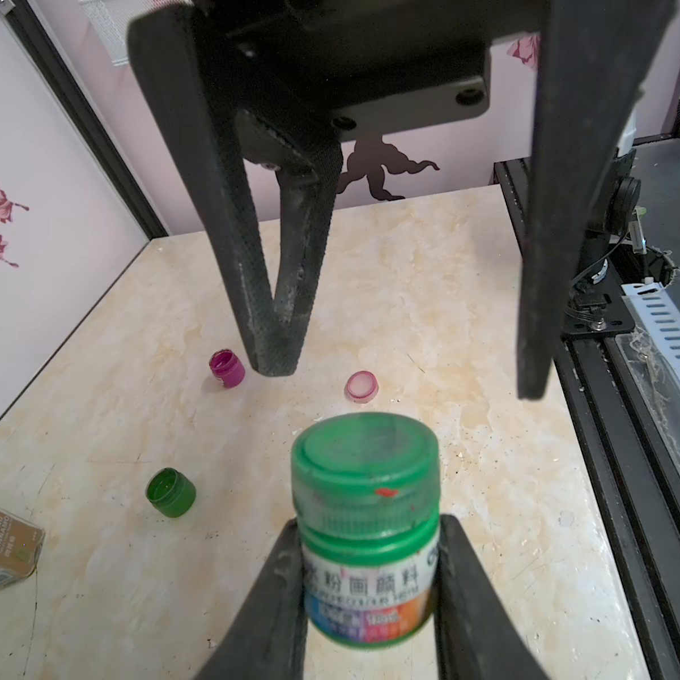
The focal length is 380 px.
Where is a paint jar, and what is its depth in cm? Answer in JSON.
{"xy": [366, 459], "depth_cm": 7.9}
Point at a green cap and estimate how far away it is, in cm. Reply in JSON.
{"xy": [169, 492], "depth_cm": 34.2}
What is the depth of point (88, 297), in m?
0.70
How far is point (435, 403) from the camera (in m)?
0.39
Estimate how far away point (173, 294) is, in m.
0.64
